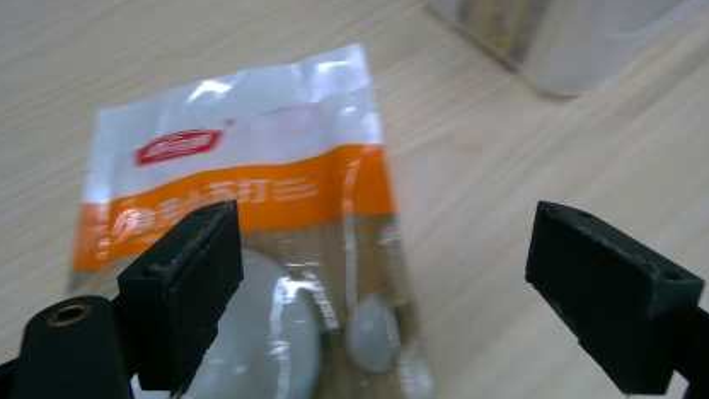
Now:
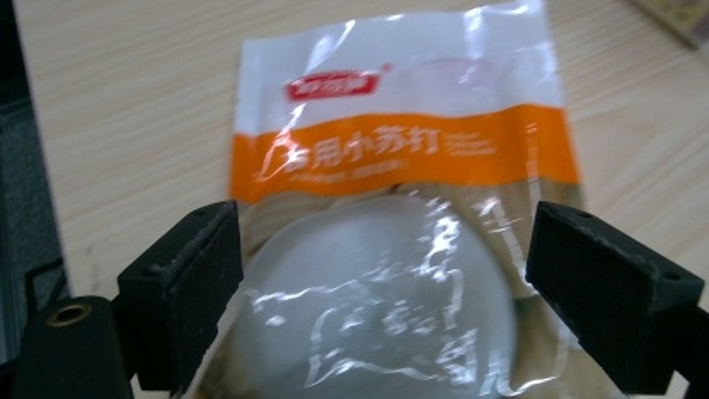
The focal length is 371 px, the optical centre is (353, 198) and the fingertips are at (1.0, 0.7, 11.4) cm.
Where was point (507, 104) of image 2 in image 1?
[331, 146]
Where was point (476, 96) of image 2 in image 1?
[305, 141]
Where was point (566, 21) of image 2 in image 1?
[407, 56]
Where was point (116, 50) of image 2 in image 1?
out of view
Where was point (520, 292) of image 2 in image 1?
[325, 327]
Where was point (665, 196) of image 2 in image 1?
[485, 211]
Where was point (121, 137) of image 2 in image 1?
out of view
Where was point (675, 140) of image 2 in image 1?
[497, 157]
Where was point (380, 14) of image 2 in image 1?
[226, 73]
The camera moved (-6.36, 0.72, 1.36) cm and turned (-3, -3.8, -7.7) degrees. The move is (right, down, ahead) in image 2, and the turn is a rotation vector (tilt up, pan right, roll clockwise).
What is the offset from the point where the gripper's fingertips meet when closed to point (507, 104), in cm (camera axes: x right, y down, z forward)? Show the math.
In image 1: (331, 146)
Lens distortion: small
With the camera's turn undone = (331, 146) rotated by (3, 3.8, 7.7) degrees = (364, 125)
Shift in x = 364 - 507 = -143 px
Pixels from centre = 364 - 353 = 11 px
Depth = (focal length · move right - pixels from centre · move ahead) / shift = (371 · (-6.36) - 11 · 1.36) / (-143) = (-2359.56 - 14.96) / (-143) = -2374.52 / (-143) = 16.6 cm
Right of the camera = (x - centre x) · depth / focal length = (507 - 353) · 16.6 / 371 = 6.9 cm
Down from the camera = (y - centre y) · depth / focal length = (104 - 198) · 16.6 / 371 = -4.2 cm
From the fingertips = (right, down, depth) - fingertips = (6.9, -4.2, 16.6) - (1.0, 0.7, 11.4) = (5.9, -4.9, 5.2) cm
Between the fingers? no
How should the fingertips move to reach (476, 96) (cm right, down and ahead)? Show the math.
In image 1: (305, 141)
Lens distortion: small
With the camera's turn undone = (305, 141) rotated by (3, 3.8, 7.7) degrees = (339, 117)
Shift in x = 339 - 476 = -137 px
Pixels from centre = 339 - 353 = -14 px
Depth = (focal length · move right - pixels from centre · move ahead) / shift = (371 · (-6.36) - (-14) · 1.36) / (-137) = (-2359.56 - (-19.04)) / (-137) = -2340.52 / (-137) = 17.1 cm
Right of the camera = (x - centre x) · depth / focal length = (476 - 353) · 17.1 / 371 = 5.7 cm
Down from the camera = (y - centre y) · depth / focal length = (96 - 198) · 17.1 / 371 = -4.7 cm
From the fingertips = (right, down, depth) - fingertips = (5.7, -4.7, 17.1) - (1.0, 0.7, 11.4) = (4.7, -5.4, 5.7) cm
Between the fingers? no
